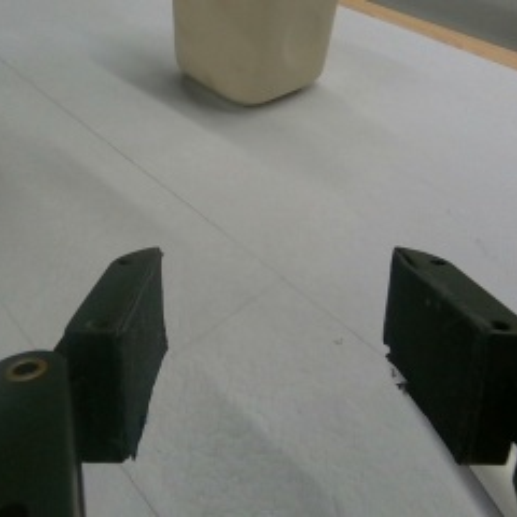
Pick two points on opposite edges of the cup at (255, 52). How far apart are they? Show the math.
Actual size ≈ 9.5 cm
Endpoints: (175, 52), (326, 52)
Size in the image = 326 - 175 = 151 px
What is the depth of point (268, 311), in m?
0.181
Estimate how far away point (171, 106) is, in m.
0.287
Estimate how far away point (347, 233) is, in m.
0.215
